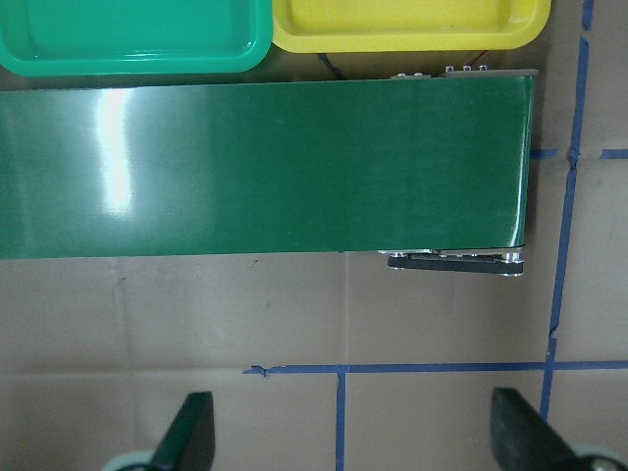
Does the spot at pixel x=44, y=137 lie farther from the camera than the spot at pixel x=582, y=104? -> No.
Find the depth of the spot at pixel x=404, y=151. Answer in a sentence. -> It's roughly 0.397 meters from the lens.
please estimate depth for the spot at pixel x=277, y=404
Tell me briefly. -> Roughly 0.535 meters.
Not the pixel distance, the real one: how far is the spot at pixel x=277, y=404 from the spot at pixel x=601, y=221? Tell me briefly. -> About 0.413 meters apart.
What's the depth of the spot at pixel x=281, y=77 in this frame? Answer in a sentence. -> It's 0.451 meters away.
In this picture, how far from the camera is the spot at pixel x=417, y=398? Tell me briefly. -> Estimated at 0.533 meters.
Estimate the camera's range to the spot at pixel x=601, y=221. Answer in a sentence. -> The spot at pixel x=601, y=221 sits about 0.484 meters away.
Estimate how far the spot at pixel x=44, y=137 lies from the spot at pixel x=281, y=77 in the physical scene. Tell me briefly. -> Best guess: 0.221 meters.
